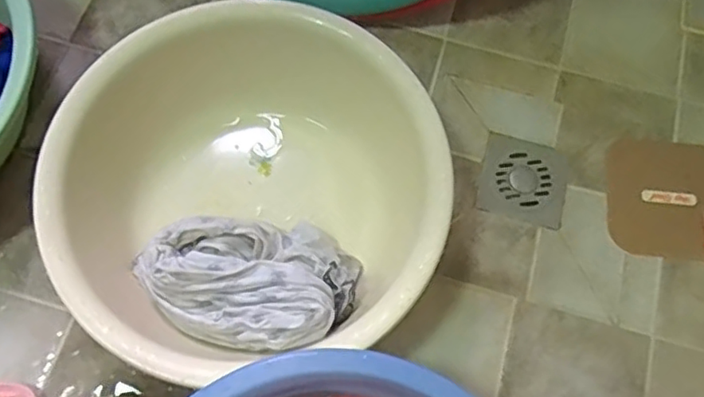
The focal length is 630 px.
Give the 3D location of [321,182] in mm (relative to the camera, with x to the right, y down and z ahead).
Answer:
(-35, -19, 725)

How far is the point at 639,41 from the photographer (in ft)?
2.68

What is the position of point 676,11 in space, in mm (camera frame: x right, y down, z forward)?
(429, -247, 833)

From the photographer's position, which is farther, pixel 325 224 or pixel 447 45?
pixel 447 45

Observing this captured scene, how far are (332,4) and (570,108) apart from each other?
0.32 metres

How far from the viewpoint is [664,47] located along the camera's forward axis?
0.81 meters

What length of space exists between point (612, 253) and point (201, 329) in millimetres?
459

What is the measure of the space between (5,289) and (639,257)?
0.70m

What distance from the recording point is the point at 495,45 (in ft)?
2.67

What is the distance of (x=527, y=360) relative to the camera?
0.68 metres

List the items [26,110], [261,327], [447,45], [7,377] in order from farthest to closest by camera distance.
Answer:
[447,45]
[26,110]
[7,377]
[261,327]

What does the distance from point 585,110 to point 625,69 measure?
0.08 m

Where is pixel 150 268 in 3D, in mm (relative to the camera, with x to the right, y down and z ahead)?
(-195, 67, 612)

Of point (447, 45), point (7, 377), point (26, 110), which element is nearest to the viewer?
point (7, 377)

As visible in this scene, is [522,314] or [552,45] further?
[552,45]

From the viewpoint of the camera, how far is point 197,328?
0.62m

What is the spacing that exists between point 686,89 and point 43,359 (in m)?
0.81

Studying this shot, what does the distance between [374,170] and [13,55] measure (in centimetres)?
39.3

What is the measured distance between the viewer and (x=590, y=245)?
2.380 feet

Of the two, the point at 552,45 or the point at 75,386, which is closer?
the point at 75,386

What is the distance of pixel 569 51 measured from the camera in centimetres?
80.7

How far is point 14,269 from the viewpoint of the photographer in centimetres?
69.1

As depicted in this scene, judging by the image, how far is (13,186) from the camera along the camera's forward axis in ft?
2.36
